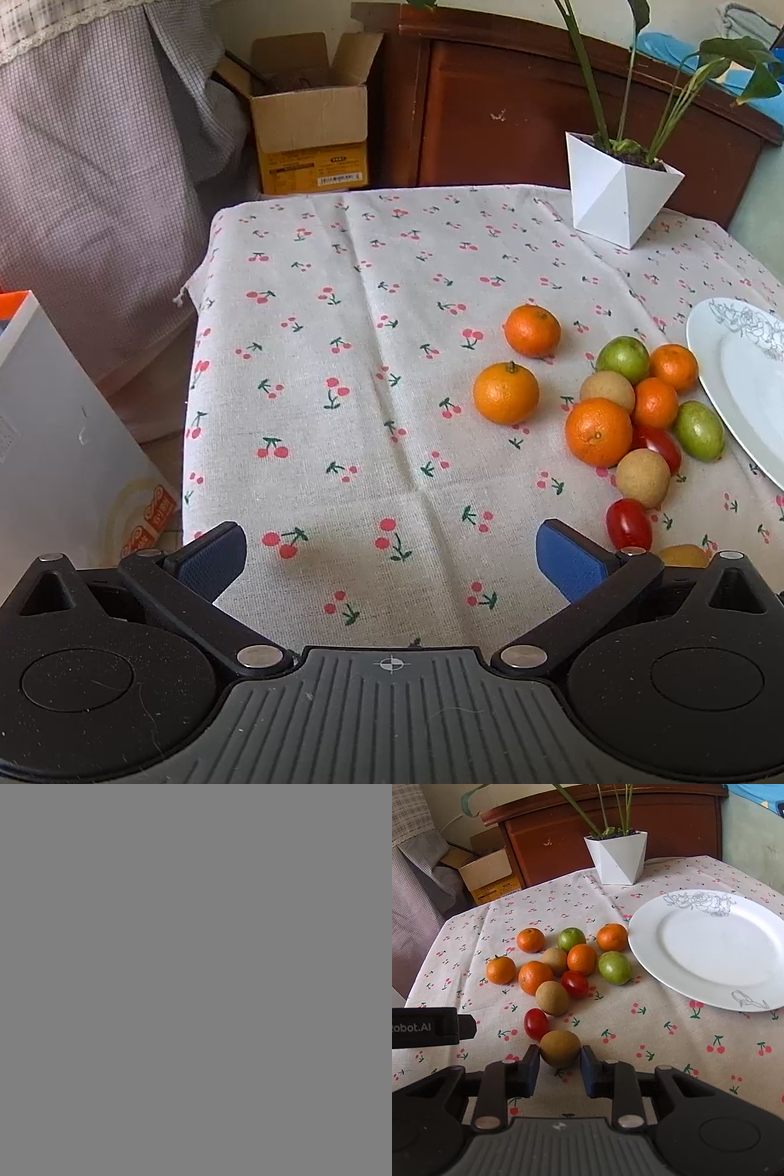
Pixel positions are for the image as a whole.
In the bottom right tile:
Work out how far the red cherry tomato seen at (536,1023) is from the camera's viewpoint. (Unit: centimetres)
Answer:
17.9 cm.
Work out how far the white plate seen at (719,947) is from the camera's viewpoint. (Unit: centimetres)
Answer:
22.0 cm.
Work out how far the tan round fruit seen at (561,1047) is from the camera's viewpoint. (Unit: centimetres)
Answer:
13.1 cm.
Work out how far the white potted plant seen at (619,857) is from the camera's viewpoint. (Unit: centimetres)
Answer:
33.8 cm.
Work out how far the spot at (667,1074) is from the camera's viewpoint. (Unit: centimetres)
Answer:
8.3 cm.
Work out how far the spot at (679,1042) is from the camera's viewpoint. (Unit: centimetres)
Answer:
16.4 cm.
